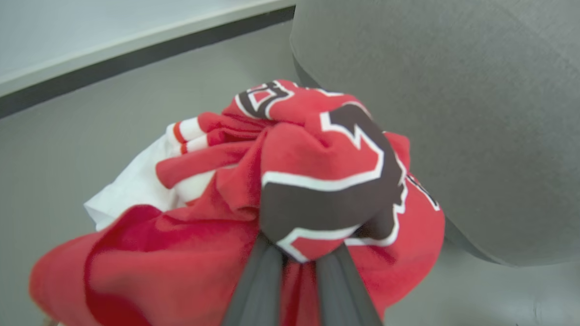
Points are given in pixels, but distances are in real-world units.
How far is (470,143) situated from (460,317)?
0.306 meters

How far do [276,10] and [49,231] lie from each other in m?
0.621

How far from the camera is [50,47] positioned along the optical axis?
345 millimetres

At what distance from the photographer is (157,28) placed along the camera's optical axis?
0.437 m

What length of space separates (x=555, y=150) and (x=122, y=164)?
0.551 meters

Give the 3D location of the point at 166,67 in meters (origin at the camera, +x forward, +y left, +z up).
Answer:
(0.480, 0.254, 0.196)

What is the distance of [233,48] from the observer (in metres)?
0.535

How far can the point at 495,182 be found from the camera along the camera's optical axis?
273 mm

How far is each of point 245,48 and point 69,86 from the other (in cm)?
34.1

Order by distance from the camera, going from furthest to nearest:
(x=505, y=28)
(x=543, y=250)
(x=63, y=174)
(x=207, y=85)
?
(x=207, y=85)
(x=63, y=174)
(x=543, y=250)
(x=505, y=28)

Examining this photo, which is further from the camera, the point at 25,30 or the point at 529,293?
the point at 529,293

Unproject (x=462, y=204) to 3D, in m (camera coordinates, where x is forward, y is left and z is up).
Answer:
(0.326, -0.237, -0.058)

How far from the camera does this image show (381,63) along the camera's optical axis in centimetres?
30.9

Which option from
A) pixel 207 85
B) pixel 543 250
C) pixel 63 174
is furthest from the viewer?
pixel 207 85

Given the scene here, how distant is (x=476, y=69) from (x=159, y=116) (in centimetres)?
46.9

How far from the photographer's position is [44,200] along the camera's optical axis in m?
0.338

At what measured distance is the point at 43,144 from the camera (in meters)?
0.371

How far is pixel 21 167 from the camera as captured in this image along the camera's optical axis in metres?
0.350

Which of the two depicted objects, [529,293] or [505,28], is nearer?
[505,28]

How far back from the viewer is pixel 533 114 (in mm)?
219

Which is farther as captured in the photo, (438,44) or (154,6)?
(154,6)

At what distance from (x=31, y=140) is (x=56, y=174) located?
0.272 ft

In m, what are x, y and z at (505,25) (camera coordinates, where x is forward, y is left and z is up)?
(0.216, -0.207, 0.132)
